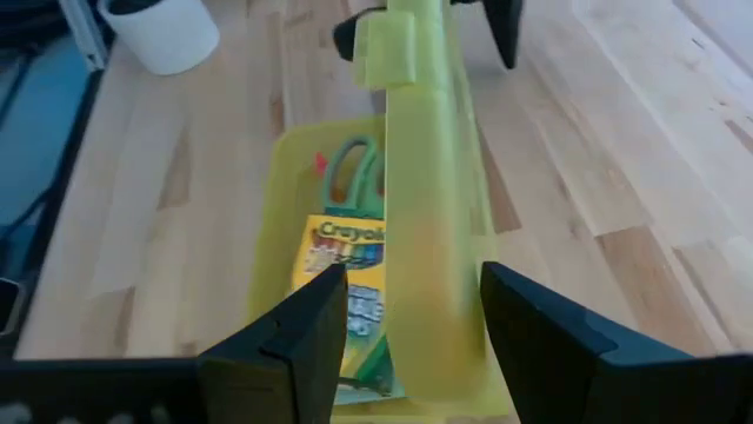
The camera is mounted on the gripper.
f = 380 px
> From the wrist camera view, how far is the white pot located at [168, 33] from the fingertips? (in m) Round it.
0.44 m
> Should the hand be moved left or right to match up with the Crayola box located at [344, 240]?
left
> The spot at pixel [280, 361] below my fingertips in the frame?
yes
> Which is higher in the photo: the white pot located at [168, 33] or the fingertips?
the white pot located at [168, 33]
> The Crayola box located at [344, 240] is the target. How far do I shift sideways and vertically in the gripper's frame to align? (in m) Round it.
left: 0.04 m; down: 0.05 m
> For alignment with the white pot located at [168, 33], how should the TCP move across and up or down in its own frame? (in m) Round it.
left: 0.24 m; up: 0.09 m
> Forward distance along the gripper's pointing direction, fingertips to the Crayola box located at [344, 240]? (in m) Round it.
0.12 m
